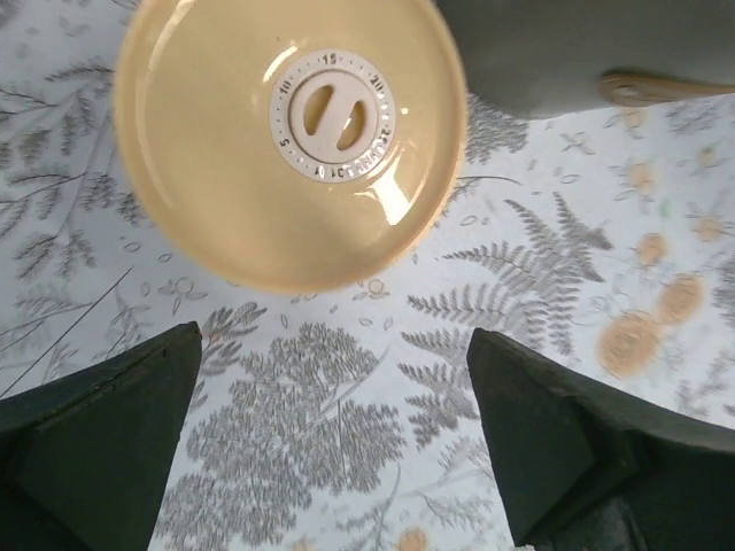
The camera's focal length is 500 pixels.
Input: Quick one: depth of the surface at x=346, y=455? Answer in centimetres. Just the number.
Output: 27.1
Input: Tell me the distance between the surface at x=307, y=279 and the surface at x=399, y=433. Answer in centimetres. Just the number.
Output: 14.0
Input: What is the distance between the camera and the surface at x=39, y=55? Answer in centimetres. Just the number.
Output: 19.8
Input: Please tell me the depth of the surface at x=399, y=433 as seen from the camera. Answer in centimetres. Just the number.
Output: 27.6
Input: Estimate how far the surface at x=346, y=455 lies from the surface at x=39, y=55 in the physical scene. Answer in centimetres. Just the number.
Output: 24.0
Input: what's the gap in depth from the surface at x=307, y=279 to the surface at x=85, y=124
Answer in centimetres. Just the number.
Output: 3.4
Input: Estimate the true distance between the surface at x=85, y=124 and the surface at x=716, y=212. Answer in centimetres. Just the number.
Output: 33.5
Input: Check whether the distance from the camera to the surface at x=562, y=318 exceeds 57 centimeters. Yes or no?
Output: No
